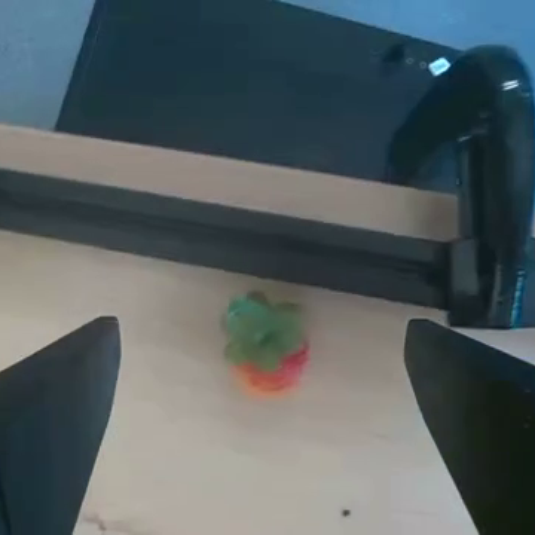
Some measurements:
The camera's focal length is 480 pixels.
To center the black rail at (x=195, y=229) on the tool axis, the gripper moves 2.0 cm left and 1.5 cm up.
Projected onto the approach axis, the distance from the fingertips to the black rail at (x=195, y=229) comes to 4.6 cm.
